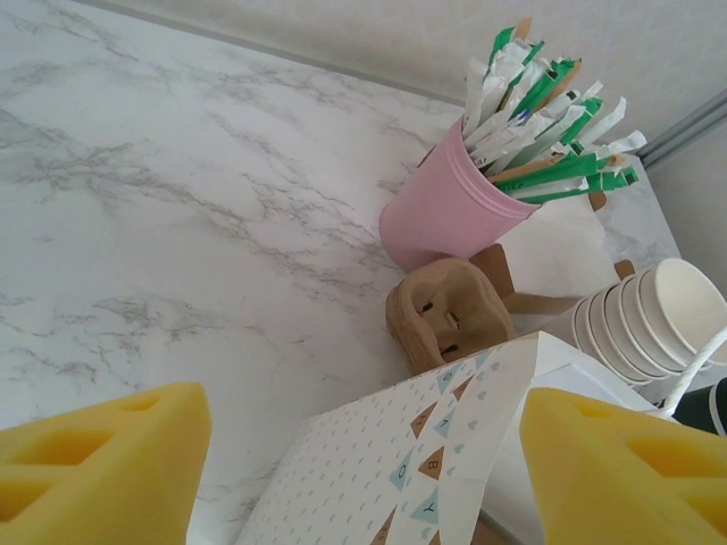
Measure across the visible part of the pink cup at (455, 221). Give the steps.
True size ≈ 9.6 cm
Edge pixels: (413, 175), (480, 249)
Size in the image = √((480 - 413)² + (249 - 175)²) = 100 px
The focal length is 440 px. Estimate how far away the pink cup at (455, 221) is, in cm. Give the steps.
Depth = focal length · true size / size in the image = 440 · 9.6 / 100 = 42.2 cm
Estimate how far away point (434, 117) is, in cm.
61.2
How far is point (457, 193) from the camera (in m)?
0.378
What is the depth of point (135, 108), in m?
0.431
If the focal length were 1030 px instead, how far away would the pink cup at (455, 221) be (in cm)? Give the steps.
Depth = focal length · true size / size in the image = 1030 · 9.6 / 100 = 98.9 cm
